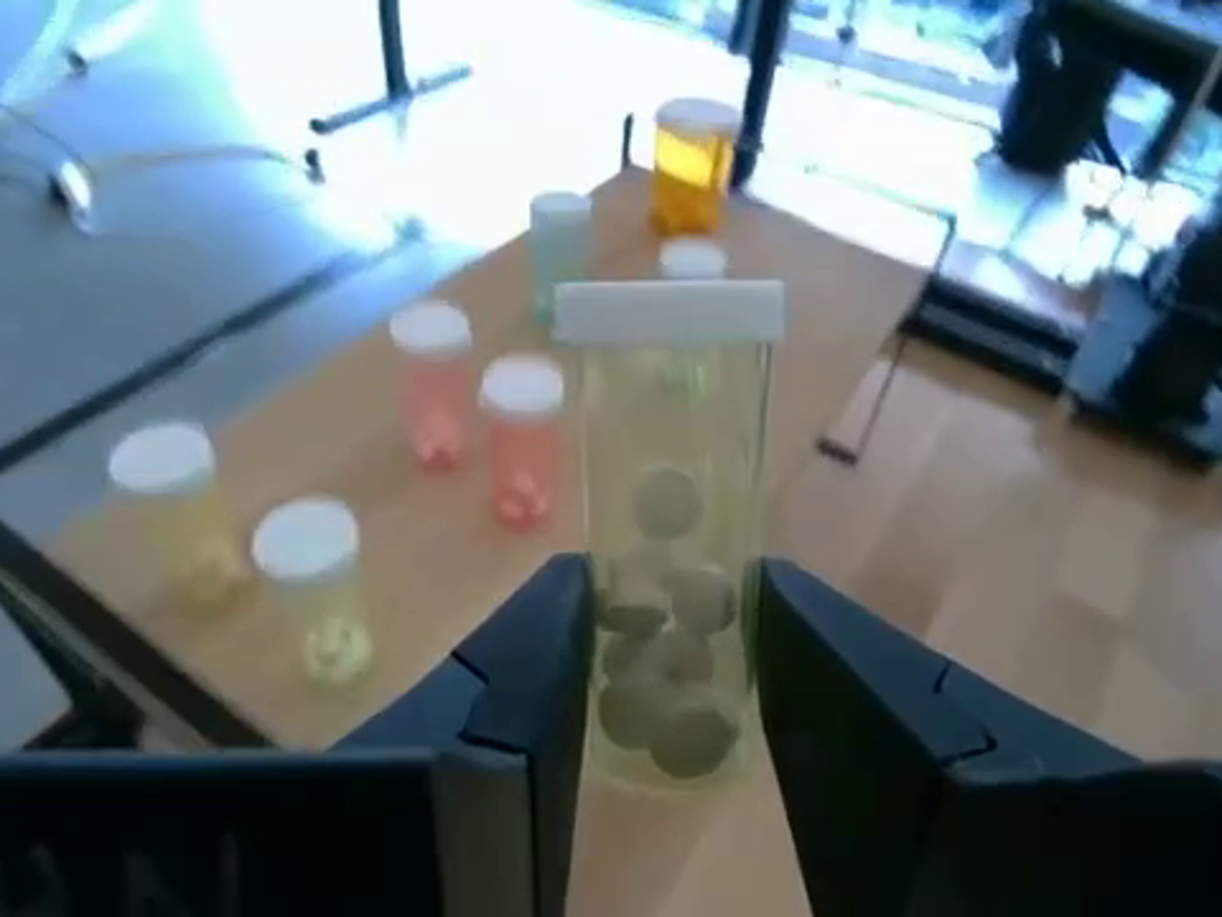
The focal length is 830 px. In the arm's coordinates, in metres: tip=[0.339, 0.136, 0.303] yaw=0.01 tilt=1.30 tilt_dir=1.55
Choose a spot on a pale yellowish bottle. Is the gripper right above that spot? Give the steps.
Pale yellowish bottle: pixel (663, 485)
Going straight down, the gripper lands at: (674, 610)
Offset right in the image ≈ -0.004 m
Offset up in the image ≈ 0.003 m
Image right, in the arm's axes = (cos(yaw), sin(yaw)) = (cos(0.01), sin(0.01)) = (1.000, 0.010)
Image up, in the arm's axes = (-sin(yaw), cos(yaw)) = (-0.010, 1.000)
Move = offset right * image right + offset up * image up = -0.004 * (1.000, 0.010) + 0.003 * (-0.010, 1.000) = (-0.004, 0.003) m
New position = tip + move = (0.339, 0.136) + (-0.004, 0.003) = (0.335, 0.139) m
Length of the move = sqrt((-0.004)^2 + 0.003^2) = 0.005 m
Lined up (within 0.02 m)? 0.005 < 0.02, so yes
